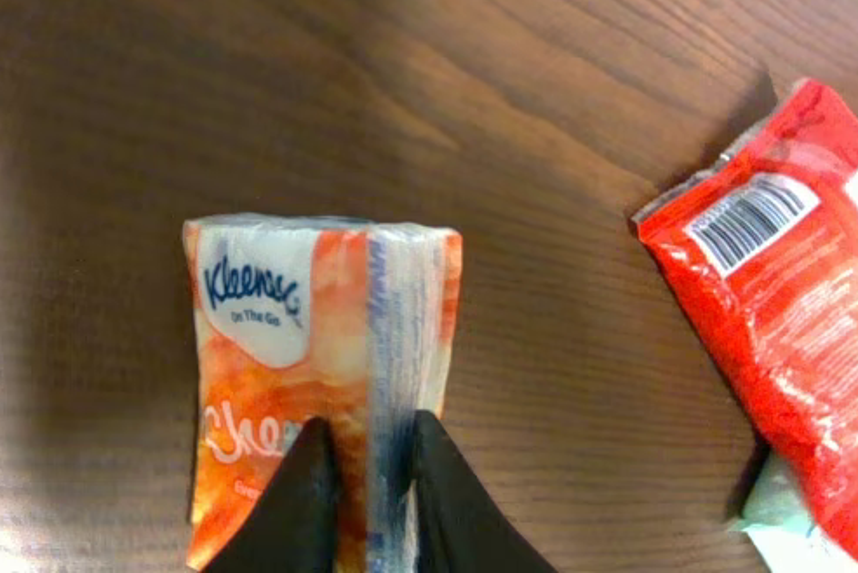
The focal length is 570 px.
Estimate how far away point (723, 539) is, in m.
0.224
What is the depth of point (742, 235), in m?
0.190
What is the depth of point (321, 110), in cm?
14.0
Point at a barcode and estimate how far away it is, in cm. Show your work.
Pixel: (757, 213)
Edges: (735, 192), (772, 241)
Span in pixels = sqrt((772 - 735)^2 + (241 - 192)^2) = 61 px
Real span ≈ 2.0 cm
Depth = focal length * real span / span in pixels = 570 * 2.0 / 61 = 18.7 cm
